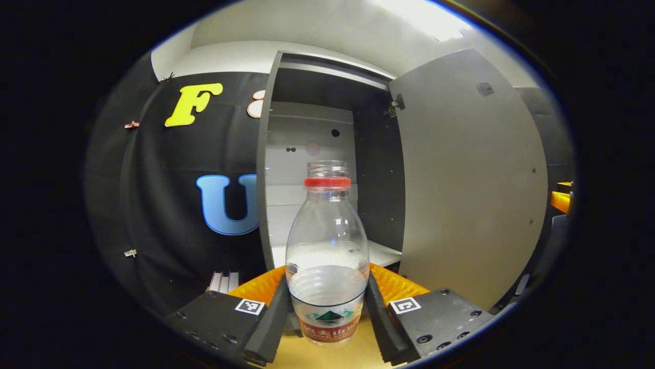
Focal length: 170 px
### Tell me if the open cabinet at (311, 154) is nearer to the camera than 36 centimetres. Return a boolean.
false

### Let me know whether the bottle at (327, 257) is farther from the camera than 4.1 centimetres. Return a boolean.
true

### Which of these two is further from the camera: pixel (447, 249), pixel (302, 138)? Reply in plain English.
Pixel (302, 138) is farther.

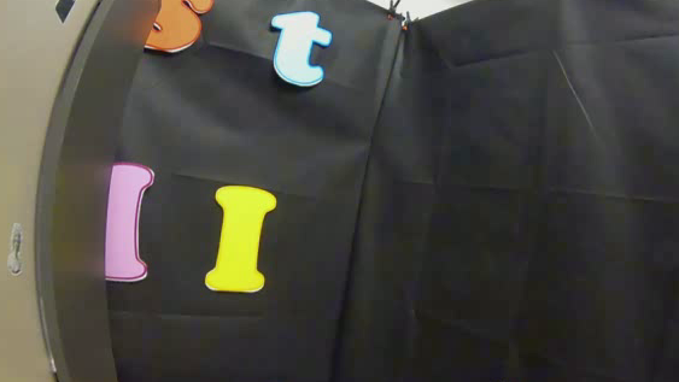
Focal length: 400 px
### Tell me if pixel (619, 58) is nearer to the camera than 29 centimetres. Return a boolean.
false

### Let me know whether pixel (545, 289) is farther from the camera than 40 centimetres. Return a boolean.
true

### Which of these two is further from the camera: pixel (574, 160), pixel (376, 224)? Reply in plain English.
Pixel (376, 224) is farther.

